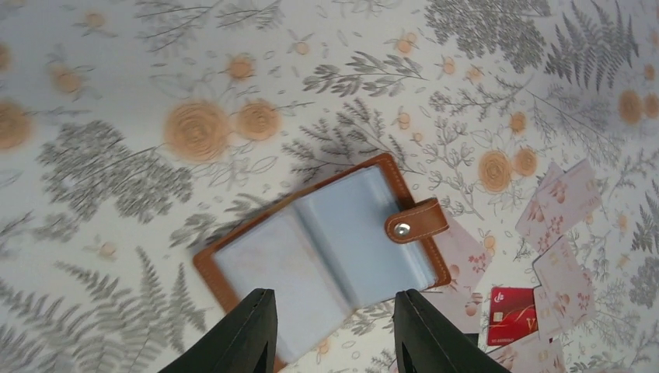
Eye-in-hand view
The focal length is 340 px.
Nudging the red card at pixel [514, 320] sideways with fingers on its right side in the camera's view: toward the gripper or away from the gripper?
toward the gripper
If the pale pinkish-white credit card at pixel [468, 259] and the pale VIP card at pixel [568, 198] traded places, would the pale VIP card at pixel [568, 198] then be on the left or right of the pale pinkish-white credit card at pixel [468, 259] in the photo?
left
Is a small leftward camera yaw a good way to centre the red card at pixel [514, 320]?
no
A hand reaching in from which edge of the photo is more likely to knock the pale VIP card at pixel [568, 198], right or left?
right
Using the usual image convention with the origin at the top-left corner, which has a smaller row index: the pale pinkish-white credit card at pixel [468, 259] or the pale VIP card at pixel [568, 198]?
the pale VIP card
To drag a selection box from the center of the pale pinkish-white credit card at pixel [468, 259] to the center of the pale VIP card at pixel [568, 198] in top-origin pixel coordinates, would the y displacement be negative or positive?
negative
